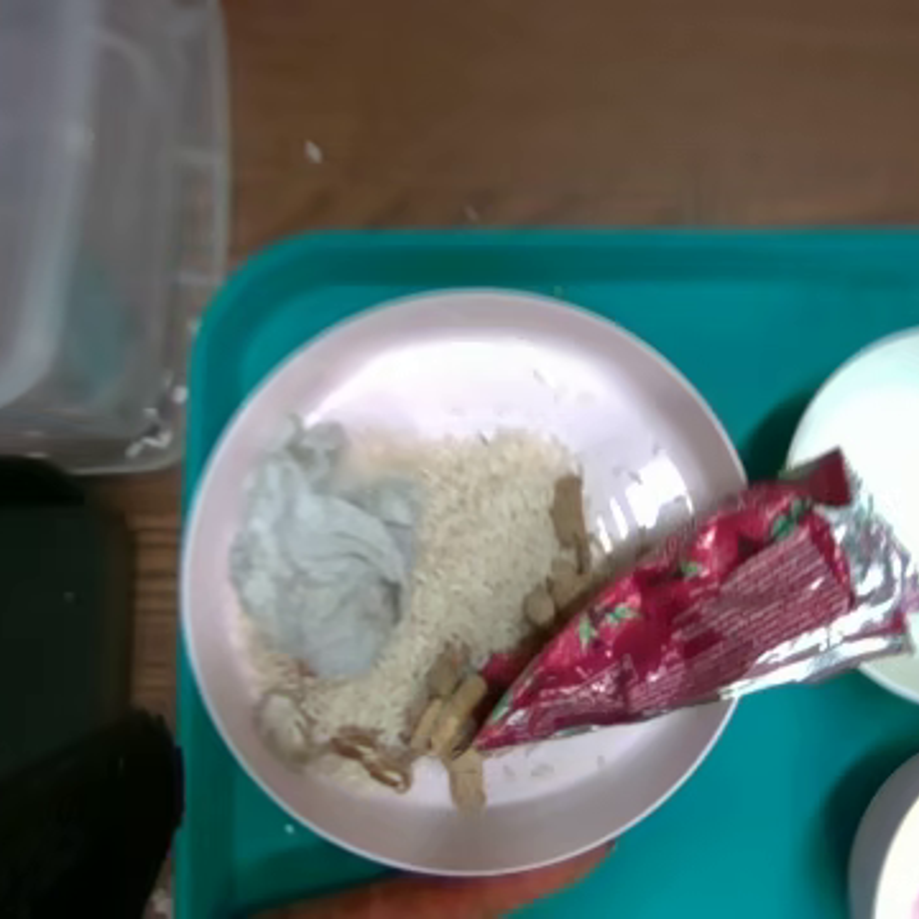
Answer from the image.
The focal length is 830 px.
> Coming at the rice from the side opposite the red wrapper: is that the right or left in the camera image?
left
> Suppose someone mistakenly exchanged the positions of the red wrapper and the rice. Would the red wrapper end up on the left or right of the rice from this camera's view?
left
